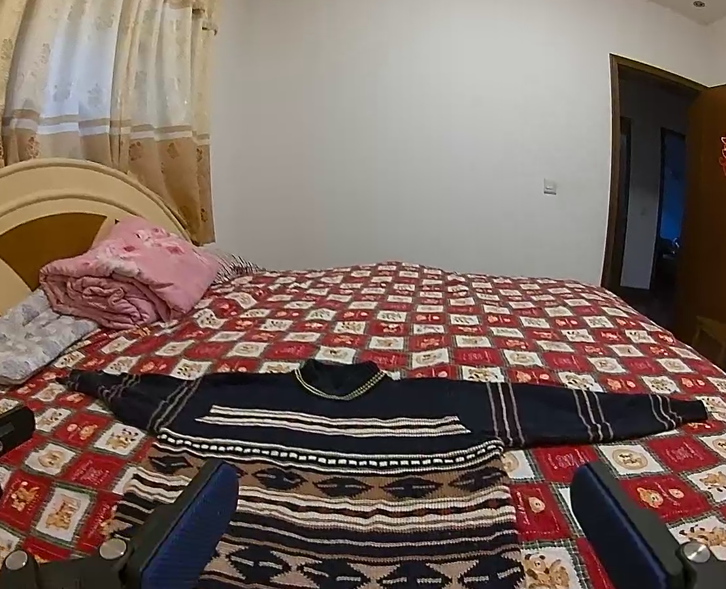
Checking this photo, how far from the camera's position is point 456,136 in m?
2.255

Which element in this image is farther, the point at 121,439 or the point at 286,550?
the point at 121,439

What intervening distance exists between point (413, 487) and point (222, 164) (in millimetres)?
2344

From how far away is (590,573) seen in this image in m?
0.261

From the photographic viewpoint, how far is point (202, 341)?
893mm

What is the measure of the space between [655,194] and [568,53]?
2287mm

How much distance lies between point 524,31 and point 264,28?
1630mm

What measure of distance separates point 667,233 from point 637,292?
82.7cm

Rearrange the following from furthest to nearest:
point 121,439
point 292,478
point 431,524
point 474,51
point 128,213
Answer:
point 474,51 → point 128,213 → point 121,439 → point 292,478 → point 431,524

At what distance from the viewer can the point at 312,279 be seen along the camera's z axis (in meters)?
1.564

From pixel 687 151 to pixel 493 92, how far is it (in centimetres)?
167.3

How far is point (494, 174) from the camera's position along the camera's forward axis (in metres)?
2.290

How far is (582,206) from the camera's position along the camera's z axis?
2272 millimetres

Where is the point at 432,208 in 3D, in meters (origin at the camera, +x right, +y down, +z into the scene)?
(0.411, -0.524, 2.361)

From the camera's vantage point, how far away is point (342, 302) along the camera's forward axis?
1.217 meters

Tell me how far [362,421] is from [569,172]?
2330 millimetres

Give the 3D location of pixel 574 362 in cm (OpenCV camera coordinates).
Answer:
(43.1, 13.2, 73.2)

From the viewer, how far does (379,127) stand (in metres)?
2.265

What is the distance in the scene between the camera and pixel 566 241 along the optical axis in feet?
7.660

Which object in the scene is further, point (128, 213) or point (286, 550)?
point (128, 213)

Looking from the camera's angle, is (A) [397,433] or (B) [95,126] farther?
(B) [95,126]

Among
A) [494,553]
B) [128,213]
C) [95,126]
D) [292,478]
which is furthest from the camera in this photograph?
[128,213]

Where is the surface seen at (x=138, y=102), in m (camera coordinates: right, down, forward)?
(-0.996, -0.870, 1.422)
